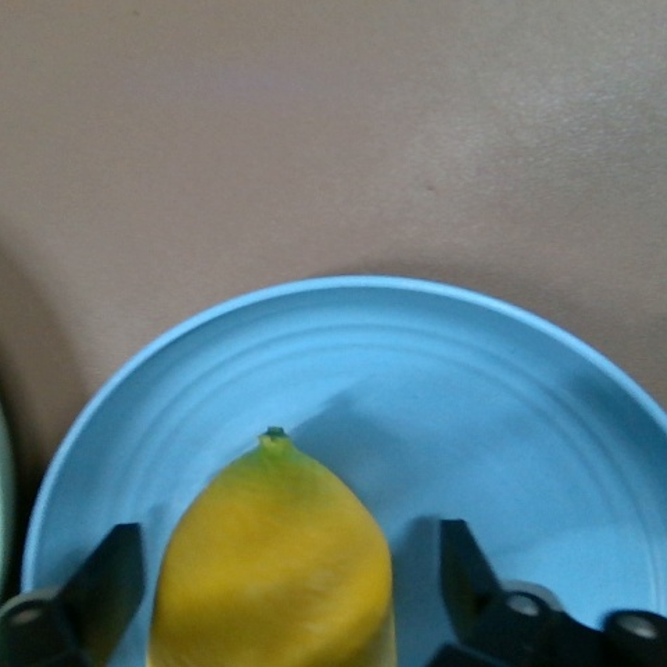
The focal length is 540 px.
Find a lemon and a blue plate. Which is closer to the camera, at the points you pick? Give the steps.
Lemon: at (277, 580), depth ≈ 11.7 cm
Blue plate: at (450, 403), depth ≈ 14.5 cm
Depths: 11.7 < 14.5
Closer: lemon
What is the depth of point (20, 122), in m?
0.168
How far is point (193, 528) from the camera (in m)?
0.126
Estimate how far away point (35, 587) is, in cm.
13.9
